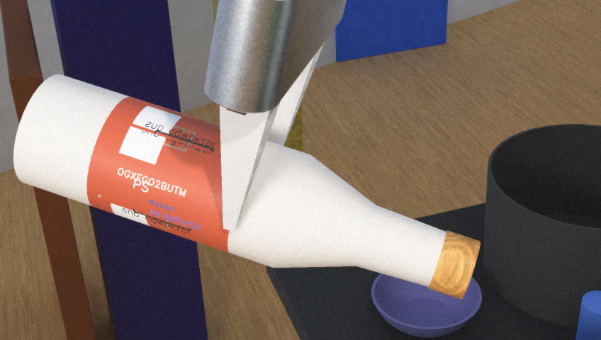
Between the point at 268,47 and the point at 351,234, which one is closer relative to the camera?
the point at 268,47

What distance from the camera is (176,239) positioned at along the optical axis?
76.73 inches

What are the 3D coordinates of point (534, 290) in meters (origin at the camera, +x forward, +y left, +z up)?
(0.851, -0.221, -0.114)

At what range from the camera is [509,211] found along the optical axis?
2.748 feet

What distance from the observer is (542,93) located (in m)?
3.391

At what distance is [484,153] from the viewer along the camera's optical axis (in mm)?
3024

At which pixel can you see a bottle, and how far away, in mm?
(186, 195), 431 mm

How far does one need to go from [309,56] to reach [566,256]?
1.612ft

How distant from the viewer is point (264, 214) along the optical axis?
42.5 cm

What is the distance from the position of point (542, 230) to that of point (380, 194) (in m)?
2.016

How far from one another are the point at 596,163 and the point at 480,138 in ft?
7.118

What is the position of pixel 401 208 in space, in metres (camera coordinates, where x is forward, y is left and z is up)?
(2.754, -0.309, -0.118)

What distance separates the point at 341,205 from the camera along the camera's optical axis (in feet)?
1.417

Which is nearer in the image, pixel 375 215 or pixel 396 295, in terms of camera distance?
pixel 375 215

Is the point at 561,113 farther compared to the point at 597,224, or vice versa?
the point at 561,113

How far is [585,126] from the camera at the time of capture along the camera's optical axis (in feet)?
3.120

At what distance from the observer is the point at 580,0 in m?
4.217

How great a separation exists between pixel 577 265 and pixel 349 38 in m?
2.931
